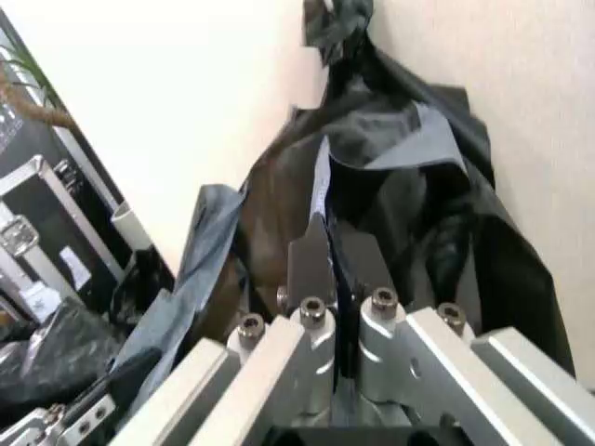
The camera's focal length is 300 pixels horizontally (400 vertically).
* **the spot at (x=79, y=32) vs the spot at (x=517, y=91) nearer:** The spot at (x=517, y=91).
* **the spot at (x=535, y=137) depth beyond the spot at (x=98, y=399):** 12.7cm.
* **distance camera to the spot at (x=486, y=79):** 32.2cm.
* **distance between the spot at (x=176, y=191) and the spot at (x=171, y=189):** 1.2cm.
